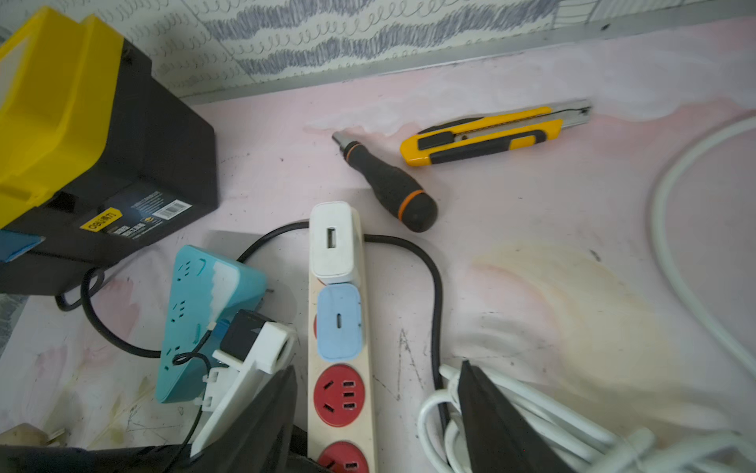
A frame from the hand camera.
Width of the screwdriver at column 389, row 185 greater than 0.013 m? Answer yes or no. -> yes
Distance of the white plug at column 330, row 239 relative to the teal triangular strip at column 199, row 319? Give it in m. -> The distance is about 0.175 m.
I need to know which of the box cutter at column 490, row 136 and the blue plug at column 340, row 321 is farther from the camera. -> That's the box cutter.
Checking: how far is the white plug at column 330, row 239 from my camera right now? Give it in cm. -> 16.7 cm, roughly.
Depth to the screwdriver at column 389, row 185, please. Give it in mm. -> The screwdriver at column 389, row 185 sits about 235 mm away.
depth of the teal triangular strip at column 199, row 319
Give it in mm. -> It's about 249 mm away.
